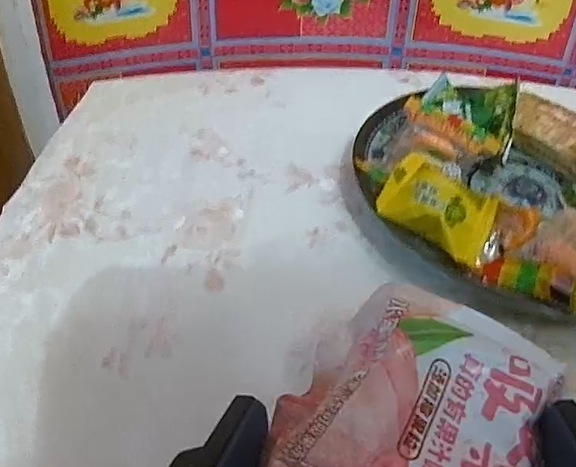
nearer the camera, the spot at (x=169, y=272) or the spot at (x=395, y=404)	spot at (x=395, y=404)
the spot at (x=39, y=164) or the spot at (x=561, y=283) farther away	spot at (x=39, y=164)
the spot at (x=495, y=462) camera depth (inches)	3.5
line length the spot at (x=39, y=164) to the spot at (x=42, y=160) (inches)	0.2
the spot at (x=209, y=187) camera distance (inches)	9.4
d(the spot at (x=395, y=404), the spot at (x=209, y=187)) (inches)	6.4
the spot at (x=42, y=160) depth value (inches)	10.6
